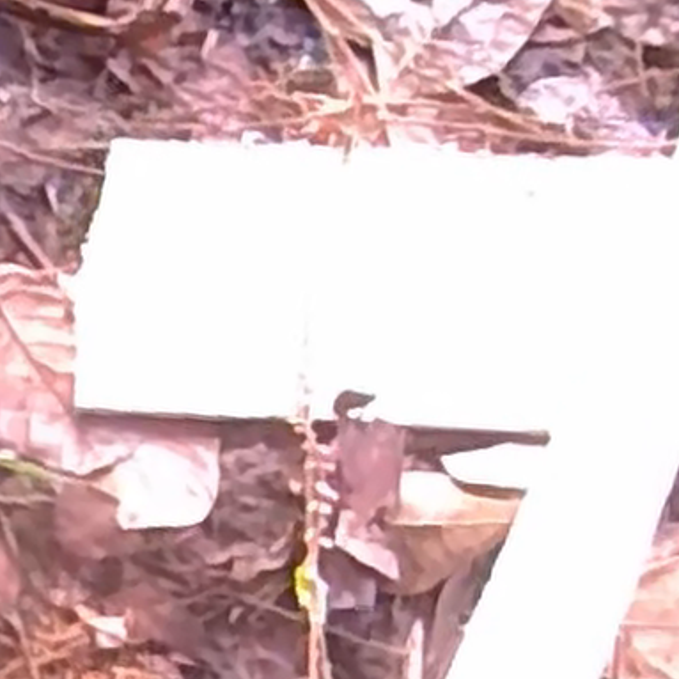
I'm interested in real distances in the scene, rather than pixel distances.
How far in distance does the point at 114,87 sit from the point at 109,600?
244 millimetres

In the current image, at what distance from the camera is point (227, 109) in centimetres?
61.0

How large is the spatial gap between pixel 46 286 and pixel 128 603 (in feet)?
0.472

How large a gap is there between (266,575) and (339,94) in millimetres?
217

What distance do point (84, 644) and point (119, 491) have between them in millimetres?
59

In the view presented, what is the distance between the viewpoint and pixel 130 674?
1.612 ft

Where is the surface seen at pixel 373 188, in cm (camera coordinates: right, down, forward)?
(1.4, -6.2, 59.7)

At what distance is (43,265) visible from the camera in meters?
0.587

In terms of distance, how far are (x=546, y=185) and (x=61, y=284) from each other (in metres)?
0.203

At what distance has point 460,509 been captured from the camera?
518 millimetres

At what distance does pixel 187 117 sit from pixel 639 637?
0.288m

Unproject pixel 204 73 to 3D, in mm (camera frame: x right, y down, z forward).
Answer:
(-60, -117, 636)

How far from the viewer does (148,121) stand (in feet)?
2.048

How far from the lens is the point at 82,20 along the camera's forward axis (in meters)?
0.638

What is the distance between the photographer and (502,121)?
23.95 inches

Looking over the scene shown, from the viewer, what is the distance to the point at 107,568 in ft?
1.666

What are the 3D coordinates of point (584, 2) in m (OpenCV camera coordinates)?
(0.111, -0.152, 0.666)

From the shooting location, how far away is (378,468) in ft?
1.714
